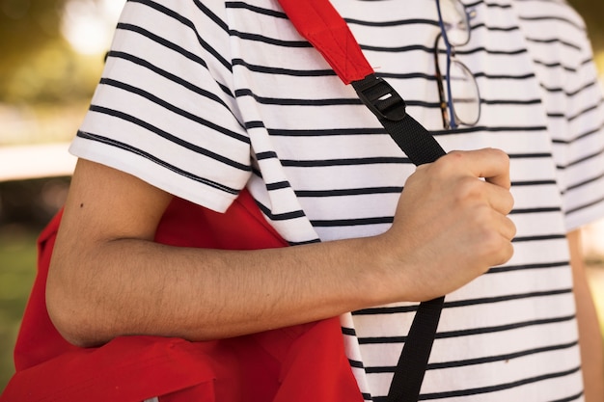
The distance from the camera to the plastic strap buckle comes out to 31.6 in.
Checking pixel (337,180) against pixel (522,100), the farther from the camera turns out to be pixel (522,100).
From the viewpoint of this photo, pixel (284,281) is 31.0 in away.
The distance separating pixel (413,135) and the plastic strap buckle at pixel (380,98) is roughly 1.4 in.
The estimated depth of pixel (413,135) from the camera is 31.4 in.
